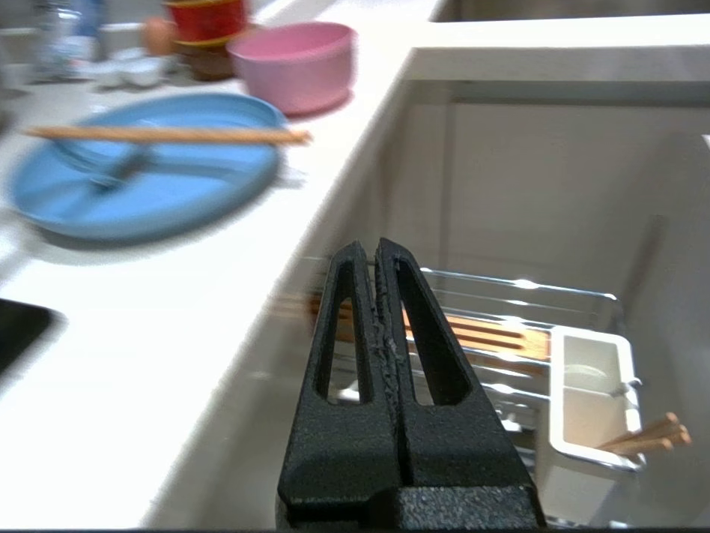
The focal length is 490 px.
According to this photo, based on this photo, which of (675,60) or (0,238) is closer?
(0,238)

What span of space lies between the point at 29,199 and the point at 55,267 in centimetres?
7.2

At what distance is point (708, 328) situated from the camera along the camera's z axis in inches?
17.99

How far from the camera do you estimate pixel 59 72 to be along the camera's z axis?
1.872ft

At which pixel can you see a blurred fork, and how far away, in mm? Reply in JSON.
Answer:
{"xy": [111, 169], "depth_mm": 346}

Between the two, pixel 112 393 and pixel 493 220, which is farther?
pixel 493 220

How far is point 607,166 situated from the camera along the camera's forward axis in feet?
1.998

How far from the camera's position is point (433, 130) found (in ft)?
2.062

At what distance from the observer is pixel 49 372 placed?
0.691 ft

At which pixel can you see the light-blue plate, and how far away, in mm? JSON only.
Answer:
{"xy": [148, 178], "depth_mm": 335}

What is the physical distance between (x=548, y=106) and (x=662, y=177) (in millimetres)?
166

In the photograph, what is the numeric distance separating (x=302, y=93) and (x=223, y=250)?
0.197m

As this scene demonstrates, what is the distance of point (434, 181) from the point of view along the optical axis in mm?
677

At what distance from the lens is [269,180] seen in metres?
0.338

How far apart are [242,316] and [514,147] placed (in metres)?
0.493

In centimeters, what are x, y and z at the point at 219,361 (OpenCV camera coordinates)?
(-6.1, 4.3, 21.3)

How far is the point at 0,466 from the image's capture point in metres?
0.174

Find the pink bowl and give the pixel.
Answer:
[294, 61]

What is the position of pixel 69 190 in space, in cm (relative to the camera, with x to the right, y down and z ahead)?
(-19.9, -5.3, 32.6)

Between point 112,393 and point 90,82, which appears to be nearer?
point 112,393
